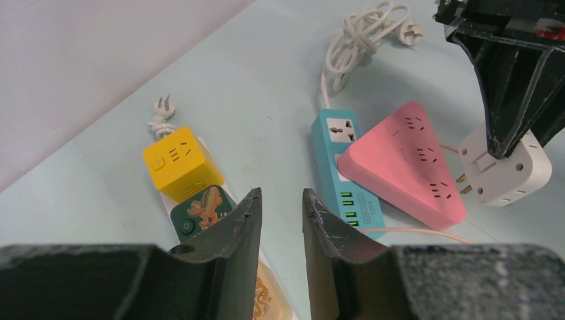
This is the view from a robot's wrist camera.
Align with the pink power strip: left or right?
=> right
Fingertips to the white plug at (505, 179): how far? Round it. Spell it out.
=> eighteen centimetres
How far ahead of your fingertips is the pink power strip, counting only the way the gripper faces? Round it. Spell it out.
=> eleven centimetres
